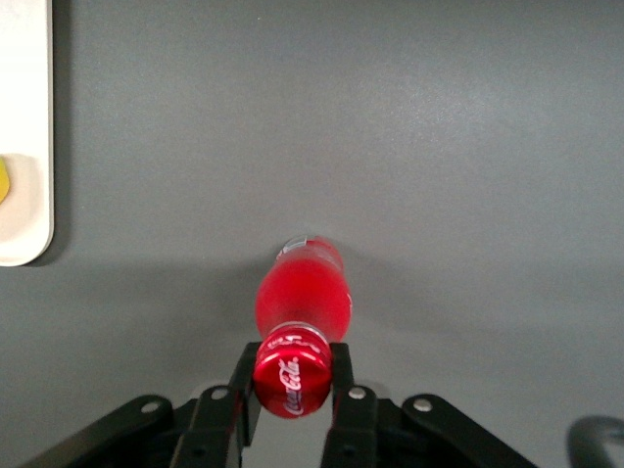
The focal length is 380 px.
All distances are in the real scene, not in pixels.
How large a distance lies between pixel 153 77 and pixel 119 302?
17.9cm

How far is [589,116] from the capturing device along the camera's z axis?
0.956ft

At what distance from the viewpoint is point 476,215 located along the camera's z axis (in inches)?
11.82

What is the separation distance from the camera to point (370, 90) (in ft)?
0.947

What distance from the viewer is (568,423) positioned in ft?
1.054

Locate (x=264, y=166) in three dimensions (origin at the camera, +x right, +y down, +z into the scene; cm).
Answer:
(-3.7, -5.2, 29.5)

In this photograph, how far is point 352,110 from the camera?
0.952ft

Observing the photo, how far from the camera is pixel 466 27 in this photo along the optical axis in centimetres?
28.4

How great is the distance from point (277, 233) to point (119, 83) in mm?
166

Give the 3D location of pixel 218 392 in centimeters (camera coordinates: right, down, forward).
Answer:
(-2.8, 4.8, 11.4)

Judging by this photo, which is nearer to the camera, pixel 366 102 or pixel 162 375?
pixel 366 102

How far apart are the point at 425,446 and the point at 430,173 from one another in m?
0.236

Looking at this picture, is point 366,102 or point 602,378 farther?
point 602,378

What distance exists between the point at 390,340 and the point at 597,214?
196 mm

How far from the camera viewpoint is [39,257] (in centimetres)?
30.1

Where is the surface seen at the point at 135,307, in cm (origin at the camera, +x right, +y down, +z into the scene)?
(-14.3, 6.0, 30.7)

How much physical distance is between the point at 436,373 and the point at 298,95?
0.253 meters

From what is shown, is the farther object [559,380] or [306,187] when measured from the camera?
[559,380]

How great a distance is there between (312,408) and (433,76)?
0.260 meters

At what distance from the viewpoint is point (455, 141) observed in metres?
0.293

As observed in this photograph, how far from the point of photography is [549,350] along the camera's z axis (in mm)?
313
